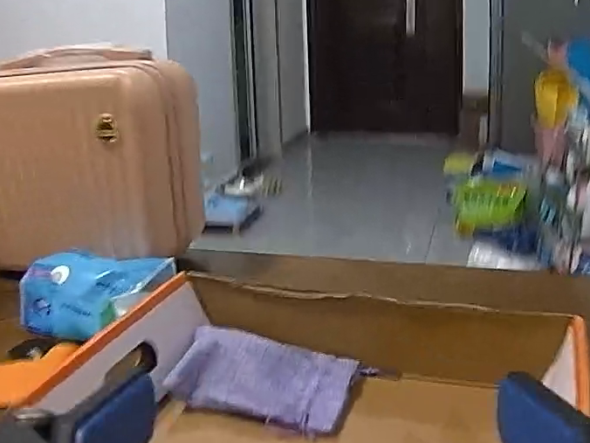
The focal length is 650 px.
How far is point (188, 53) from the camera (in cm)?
306.4
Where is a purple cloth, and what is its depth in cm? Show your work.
Position in the image: (270, 377)
Edges: (179, 360), (349, 401)
Span in the image = sqrt((349 - 179)^2 + (401 - 360)^2) = 175 px
Physical span: about 13.0 cm
Depth = focal length * physical span / span in the image = 650 * 13.0 / 175 = 48.3 cm
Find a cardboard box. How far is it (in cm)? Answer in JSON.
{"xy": [406, 332], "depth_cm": 49.9}
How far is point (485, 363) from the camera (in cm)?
48.4
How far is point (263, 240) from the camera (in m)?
3.013
